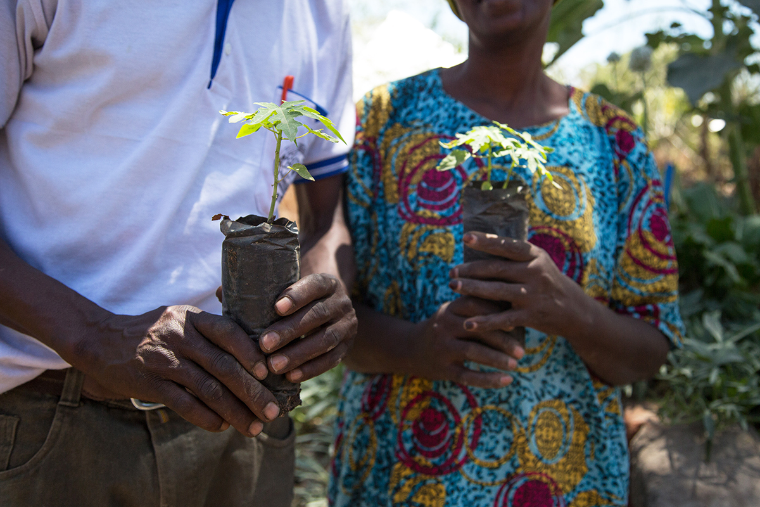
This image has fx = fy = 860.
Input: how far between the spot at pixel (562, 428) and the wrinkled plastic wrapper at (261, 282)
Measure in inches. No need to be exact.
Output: Taking depth into account, the spot at pixel (562, 428) and the wrinkled plastic wrapper at (261, 282) are 19 in apart.
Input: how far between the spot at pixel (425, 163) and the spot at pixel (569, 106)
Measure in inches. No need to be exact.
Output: Taking depth into account, the spot at pixel (425, 163) and the spot at pixel (569, 106) are 9 in apart.
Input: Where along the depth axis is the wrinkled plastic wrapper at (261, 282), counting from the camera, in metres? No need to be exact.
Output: The wrinkled plastic wrapper at (261, 282) appears at a camera distance of 0.85 m.
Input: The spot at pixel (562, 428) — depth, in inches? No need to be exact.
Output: The z-distance from the camera to the spot at pixel (562, 428) is 44 in.
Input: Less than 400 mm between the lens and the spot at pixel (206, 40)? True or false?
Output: false
